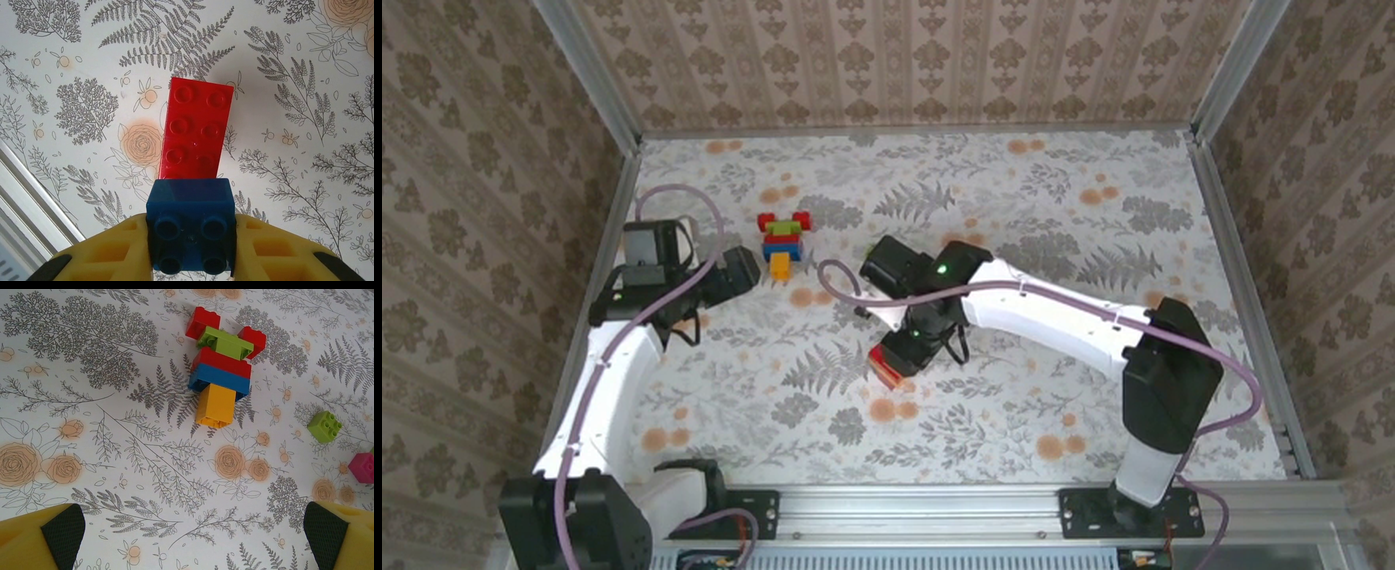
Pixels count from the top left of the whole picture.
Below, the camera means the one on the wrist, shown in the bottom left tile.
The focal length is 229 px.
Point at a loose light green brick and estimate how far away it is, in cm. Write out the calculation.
Location: (325, 426)
Edge pixels: (314, 415), (334, 438)
Size in pixels = sqrt((334 - 314)^2 + (438 - 415)^2) = 30 px
True size: about 4.0 cm
Depth = focal length * true size / size in pixels = 229 * 4.0 / 30 = 30.5 cm
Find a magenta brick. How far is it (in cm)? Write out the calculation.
Location: (363, 467)
Edge pixels: (360, 453), (360, 482)
Size in pixels = 482 - 453 = 29 px
True size: about 4.2 cm
Depth = focal length * true size / size in pixels = 229 * 4.2 / 29 = 33.2 cm
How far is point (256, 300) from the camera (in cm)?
33.2
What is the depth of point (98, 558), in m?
0.21
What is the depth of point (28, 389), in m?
0.22
